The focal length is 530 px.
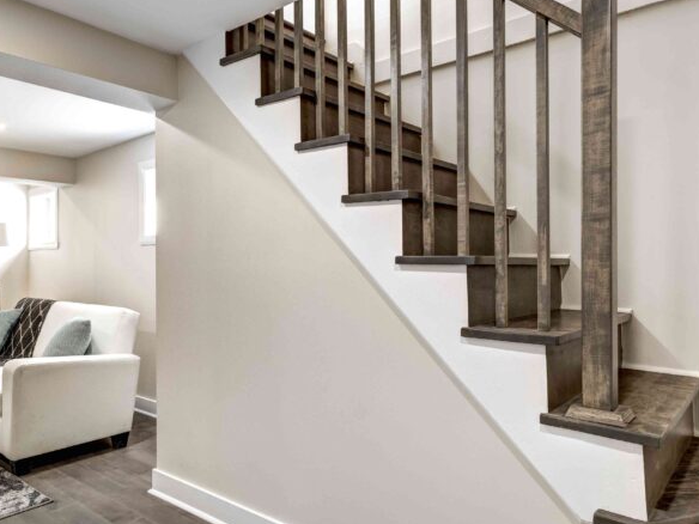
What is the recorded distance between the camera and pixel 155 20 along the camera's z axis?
220cm

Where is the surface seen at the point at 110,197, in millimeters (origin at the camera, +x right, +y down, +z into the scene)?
(-2330, -621, 4942)

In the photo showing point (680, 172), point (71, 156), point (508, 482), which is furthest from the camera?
point (71, 156)

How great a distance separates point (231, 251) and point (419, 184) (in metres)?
0.88

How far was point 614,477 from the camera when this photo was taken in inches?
55.5

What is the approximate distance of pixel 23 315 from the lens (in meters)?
4.50

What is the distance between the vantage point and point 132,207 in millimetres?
4697

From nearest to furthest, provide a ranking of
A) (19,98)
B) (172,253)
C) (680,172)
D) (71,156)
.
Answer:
(680,172), (172,253), (19,98), (71,156)

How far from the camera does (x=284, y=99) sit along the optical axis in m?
2.16

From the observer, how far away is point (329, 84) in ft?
8.01

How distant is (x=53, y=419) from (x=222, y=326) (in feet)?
5.06

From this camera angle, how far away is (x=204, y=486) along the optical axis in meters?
2.51

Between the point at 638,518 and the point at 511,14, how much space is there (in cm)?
193

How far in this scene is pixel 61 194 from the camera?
5.52 meters

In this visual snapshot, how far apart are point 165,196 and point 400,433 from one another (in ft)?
5.48

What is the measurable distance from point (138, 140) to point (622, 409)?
173 inches

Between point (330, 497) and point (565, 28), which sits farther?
point (330, 497)

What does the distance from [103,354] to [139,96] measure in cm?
199

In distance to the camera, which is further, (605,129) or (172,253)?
(172,253)

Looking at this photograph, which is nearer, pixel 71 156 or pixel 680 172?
pixel 680 172

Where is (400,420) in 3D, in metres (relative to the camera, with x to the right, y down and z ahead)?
(0.17, 0.55, 1.87)

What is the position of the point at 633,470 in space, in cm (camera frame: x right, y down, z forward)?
(68, 51, 138)

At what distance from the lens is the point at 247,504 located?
2.33 m
